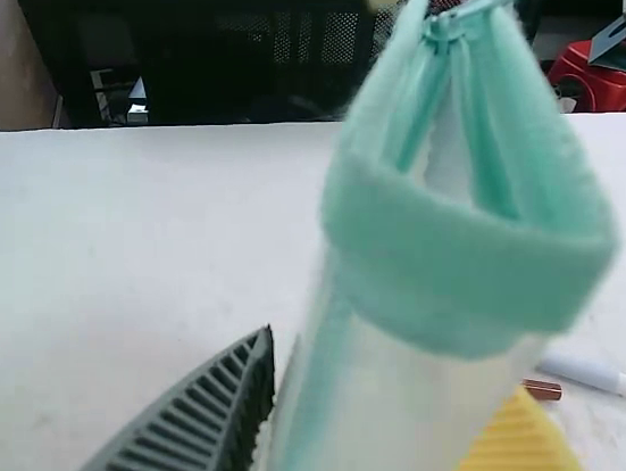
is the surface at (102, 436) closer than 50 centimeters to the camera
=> yes
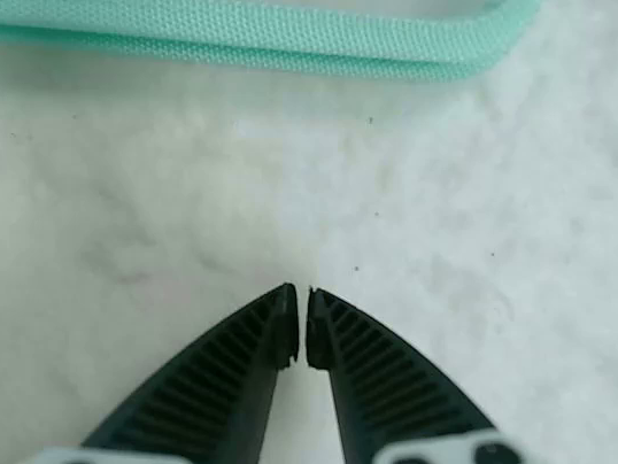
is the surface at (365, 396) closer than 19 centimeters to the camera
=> yes
